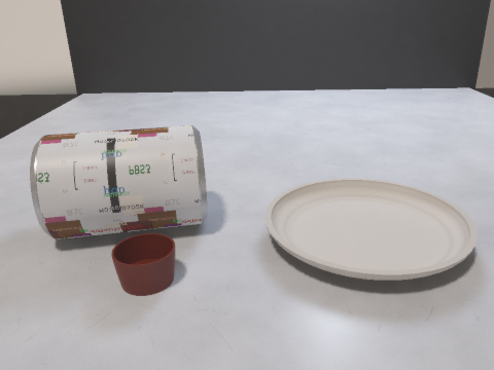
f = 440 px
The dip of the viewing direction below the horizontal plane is 23 deg.
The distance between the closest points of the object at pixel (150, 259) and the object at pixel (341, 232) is 62 mm.
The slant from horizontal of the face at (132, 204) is 86 deg.
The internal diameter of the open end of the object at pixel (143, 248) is 34 mm.
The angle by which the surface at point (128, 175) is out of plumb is 27 deg.
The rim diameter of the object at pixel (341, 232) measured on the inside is 135 mm.
